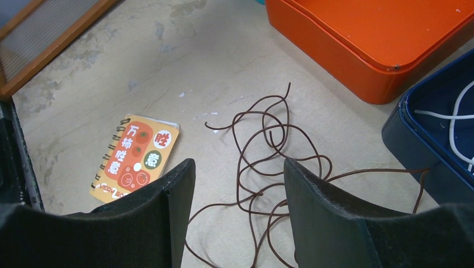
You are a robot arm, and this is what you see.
> As a diptych made by cutting this image in two, which panel omits the part of the blue bin seen at column 415, row 134, left or right?
Left.
> If every pixel's y were replaced by height minus y, which side would the orange tray seen at column 377, row 41 land on, left or right?
Right.
> Would the part of the blue bin seen at column 415, row 134 be in the half of this photo touching the neighbouring image if the neighbour went on the left?
No.
> If a printed copy of the photo were rotated by 180 degrees twice, where would the orange tray seen at column 377, row 41 be, left or right?
Right.
